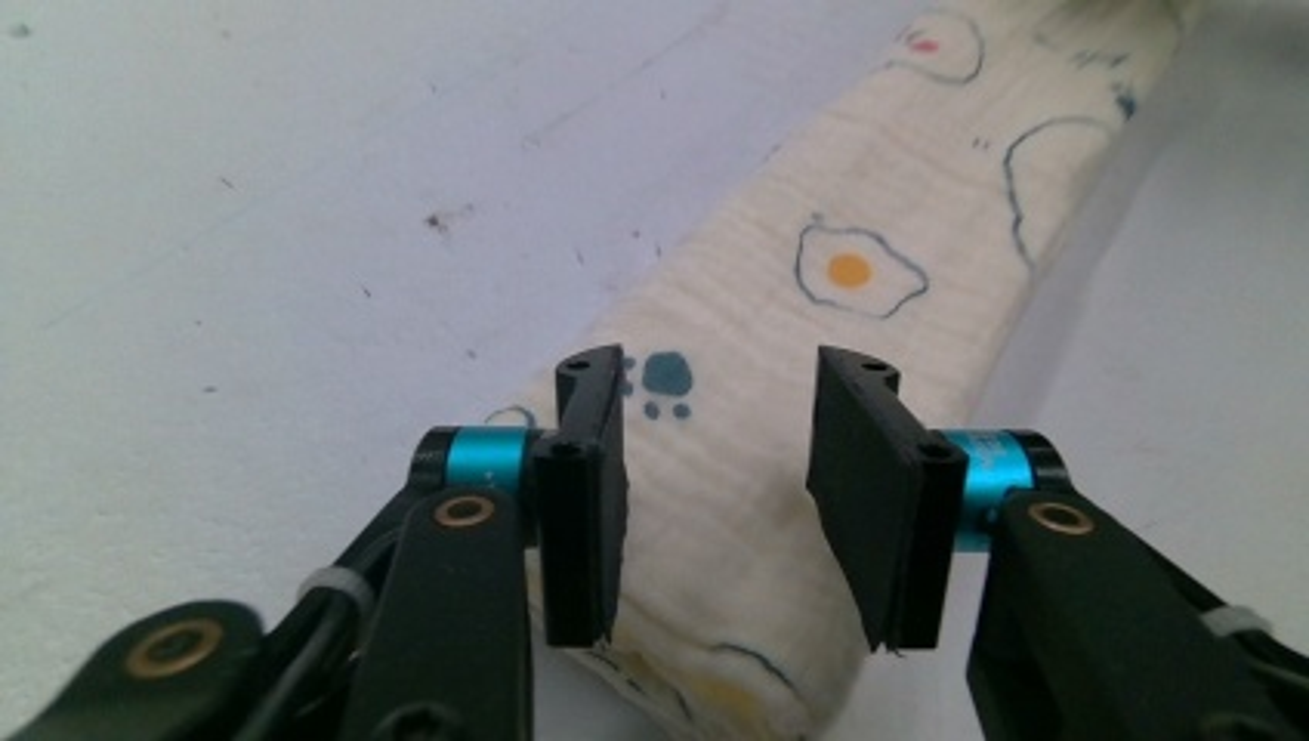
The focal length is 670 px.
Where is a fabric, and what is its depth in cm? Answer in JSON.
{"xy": [878, 248], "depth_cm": 15.8}
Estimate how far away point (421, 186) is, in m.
0.181
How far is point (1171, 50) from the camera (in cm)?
22.0
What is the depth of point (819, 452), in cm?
10.1
